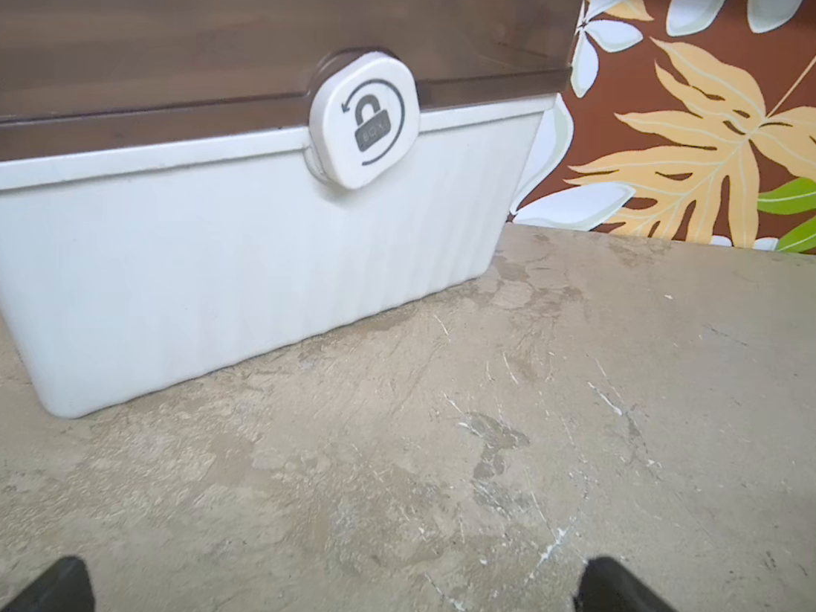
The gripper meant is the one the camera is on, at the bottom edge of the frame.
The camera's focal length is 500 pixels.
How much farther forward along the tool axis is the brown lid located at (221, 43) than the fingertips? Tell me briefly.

Approximately 14.2 centimeters.

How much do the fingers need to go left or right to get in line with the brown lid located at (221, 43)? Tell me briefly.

Something like 4.2 centimeters to the left.

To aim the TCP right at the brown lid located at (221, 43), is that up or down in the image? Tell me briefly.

Up, in its own frame.

